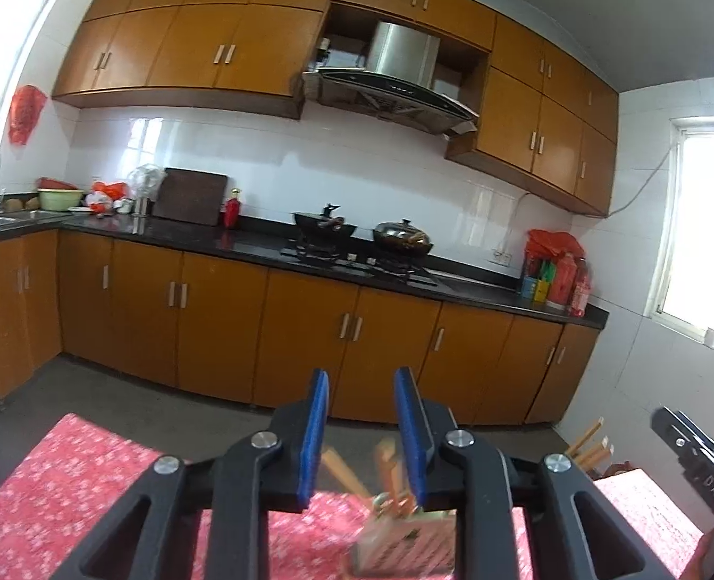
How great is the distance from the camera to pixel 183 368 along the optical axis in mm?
1343

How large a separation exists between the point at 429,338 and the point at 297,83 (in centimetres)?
135.8

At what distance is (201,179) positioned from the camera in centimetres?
163.4

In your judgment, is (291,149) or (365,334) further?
(291,149)

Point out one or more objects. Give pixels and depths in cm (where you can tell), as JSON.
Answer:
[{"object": "red worktop", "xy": [98, 484]}, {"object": "perforated holder", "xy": [406, 547], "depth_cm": 25.1}]

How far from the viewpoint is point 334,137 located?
5.686 feet

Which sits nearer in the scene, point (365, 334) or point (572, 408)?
point (365, 334)

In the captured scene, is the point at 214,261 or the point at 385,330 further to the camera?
the point at 385,330

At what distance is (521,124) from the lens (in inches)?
58.09

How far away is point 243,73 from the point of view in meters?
1.24

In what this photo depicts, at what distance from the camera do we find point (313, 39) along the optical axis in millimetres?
1241

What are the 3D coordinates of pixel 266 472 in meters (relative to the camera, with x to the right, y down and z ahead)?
(-0.023, 0.046, 0.070)

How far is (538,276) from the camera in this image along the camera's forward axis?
1.95m

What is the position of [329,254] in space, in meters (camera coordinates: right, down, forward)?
(-0.130, -0.168, 1.532)

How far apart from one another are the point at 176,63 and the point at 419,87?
4.009 feet

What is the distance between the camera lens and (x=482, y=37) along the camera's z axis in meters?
1.32

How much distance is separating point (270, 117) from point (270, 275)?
1018 mm

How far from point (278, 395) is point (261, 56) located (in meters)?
1.63
